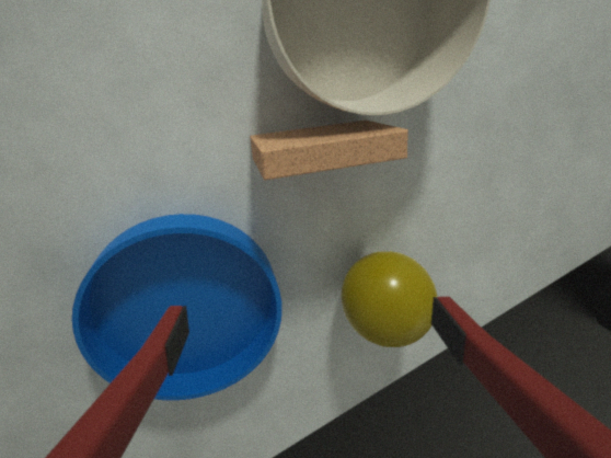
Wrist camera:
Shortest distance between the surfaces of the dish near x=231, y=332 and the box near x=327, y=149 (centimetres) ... 4.1
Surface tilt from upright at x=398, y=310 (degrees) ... 65
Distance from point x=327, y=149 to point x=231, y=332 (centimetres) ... 14.4
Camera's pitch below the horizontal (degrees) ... 63
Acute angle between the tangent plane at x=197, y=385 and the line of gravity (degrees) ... 0
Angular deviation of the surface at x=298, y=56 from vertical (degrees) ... 90
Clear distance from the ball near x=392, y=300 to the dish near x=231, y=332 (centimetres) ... 3.7
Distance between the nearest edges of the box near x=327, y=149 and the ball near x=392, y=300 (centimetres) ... 6.3
